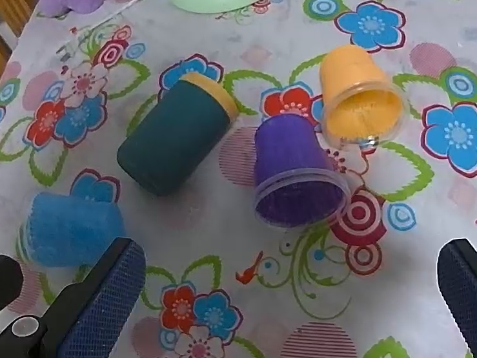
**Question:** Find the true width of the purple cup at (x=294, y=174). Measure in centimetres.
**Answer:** 6.3 cm

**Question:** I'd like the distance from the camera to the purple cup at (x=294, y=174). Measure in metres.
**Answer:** 0.273 m

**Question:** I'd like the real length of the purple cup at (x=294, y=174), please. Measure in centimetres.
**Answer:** 9.3 cm

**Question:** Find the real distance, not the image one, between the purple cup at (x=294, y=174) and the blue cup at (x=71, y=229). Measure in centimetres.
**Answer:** 18.6 cm

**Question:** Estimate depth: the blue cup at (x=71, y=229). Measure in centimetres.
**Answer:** 28.0 cm

